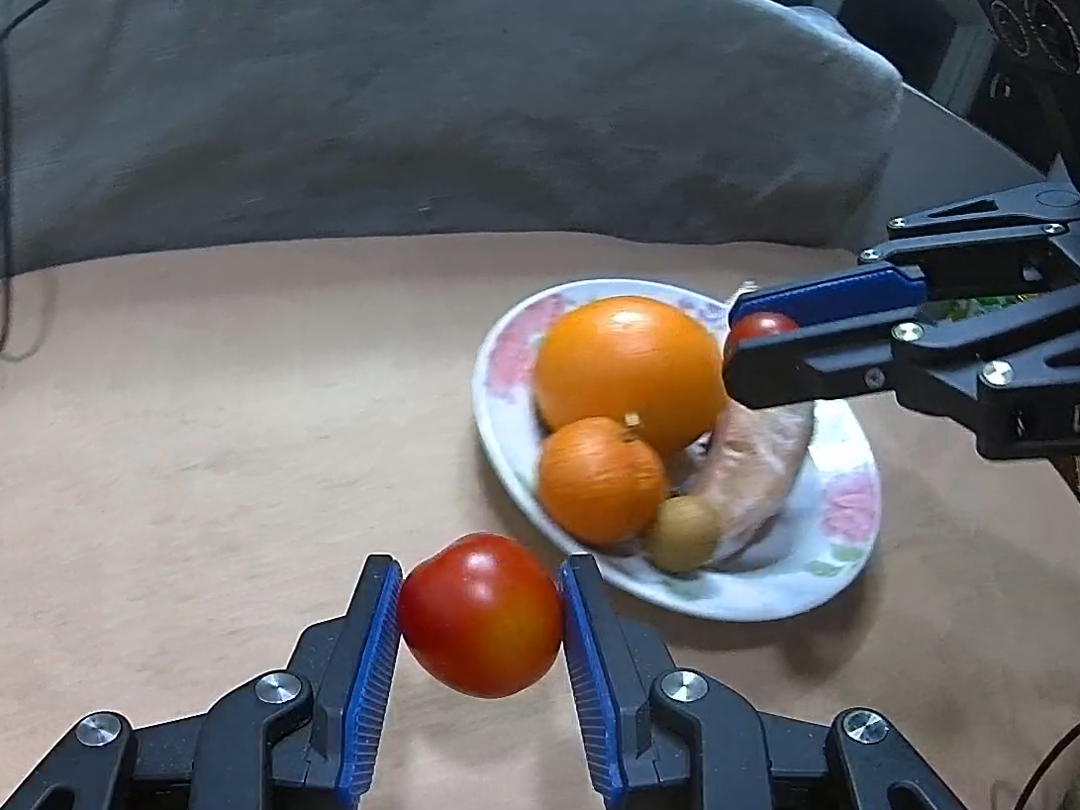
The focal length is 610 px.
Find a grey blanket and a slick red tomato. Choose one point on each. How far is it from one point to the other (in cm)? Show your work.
Grey blanket: pixel (281, 63), depth ≈ 24.3 cm
Slick red tomato: pixel (479, 608), depth ≈ 10.5 cm
Gap across the image ≈ 22.1 cm
Depth gap = 24.3 - 10.5 = 13.8 cm
Distance = √(gap across the image² + depth gap²) = √(22.1² + 13.8²) = 26.1 cm
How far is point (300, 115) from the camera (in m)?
0.266
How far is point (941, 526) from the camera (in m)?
0.251
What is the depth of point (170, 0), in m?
0.199
